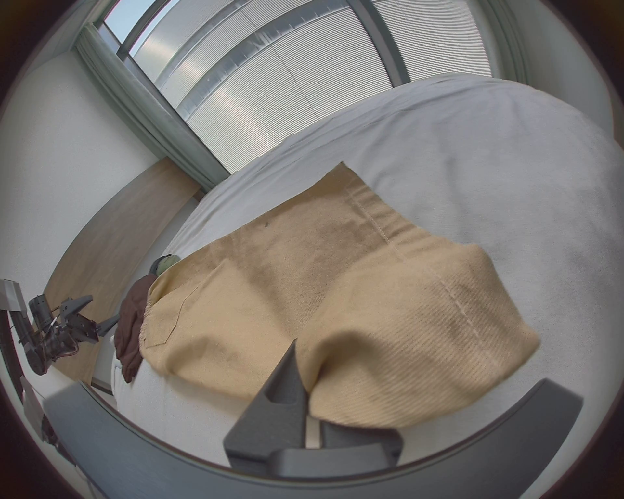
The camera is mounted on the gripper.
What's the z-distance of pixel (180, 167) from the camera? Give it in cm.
Maybe 102.7 cm.
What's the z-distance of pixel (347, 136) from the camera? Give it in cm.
Maybe 35.0 cm.
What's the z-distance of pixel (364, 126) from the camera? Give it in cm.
Maybe 34.6 cm.
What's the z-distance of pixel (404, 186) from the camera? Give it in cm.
Maybe 15.7 cm.
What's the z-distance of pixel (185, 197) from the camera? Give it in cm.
Maybe 104.1 cm.
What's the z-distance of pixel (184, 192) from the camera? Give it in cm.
Maybe 104.2 cm.
